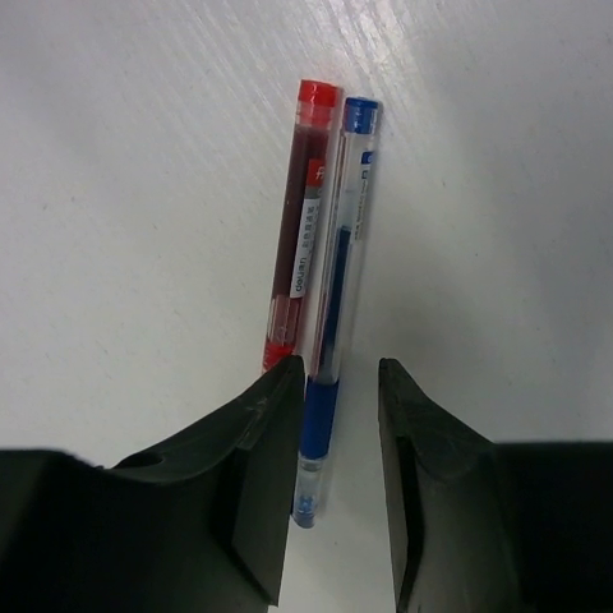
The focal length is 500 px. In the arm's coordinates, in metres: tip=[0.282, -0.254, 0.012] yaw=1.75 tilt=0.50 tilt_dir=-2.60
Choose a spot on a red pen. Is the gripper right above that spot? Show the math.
Red pen: pixel (298, 217)
Where the gripper would land: (345, 354)
Offset right in the image ~ -0.011 m
Offset up in the image ~ 0.044 m
Image right, in the arm's axes = (cos(yaw), sin(yaw)) = (cos(1.75), sin(1.75)) = (-0.178, 0.984)
Image up, in the arm's axes = (-sin(yaw), cos(yaw)) = (-0.984, -0.178)
Move = offset right * image right + offset up * image up = -0.011 * (-0.178, 0.984) + 0.044 * (-0.984, -0.178) = (-0.041, -0.019) m
Target = tip + move = (0.282, -0.254) + (-0.041, -0.019) = (0.241, -0.273) m
Distance to move = sqrt((-0.041)**2 + (-0.019)**2) = 0.045 m
Lined up (within 0.02 m)? 0.045 >= 0.02, so no
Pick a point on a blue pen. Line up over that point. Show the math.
Blue pen: pixel (336, 294)
Where the gripper would land: (345, 354)
Offset right in the image ~ -0.003 m
Offset up in the image ~ 0.020 m
Image right, in the arm's axes = (cos(yaw), sin(yaw)) = (cos(1.75), sin(1.75)) = (-0.178, 0.984)
Image up, in the arm's axes = (-sin(yaw), cos(yaw)) = (-0.984, -0.178)
Move = offset right * image right + offset up * image up = -0.003 * (-0.178, 0.984) + 0.020 * (-0.984, -0.178) = (-0.019, -0.007) m
Target = tip + move = (0.282, -0.254) + (-0.019, -0.007) = (0.263, -0.261) m
Distance to move = sqrt((-0.019)**2 + (-0.007)**2) = 0.02025 m
Lined up already (within 0.02 m)? 0.02025 >= 0.02, so no
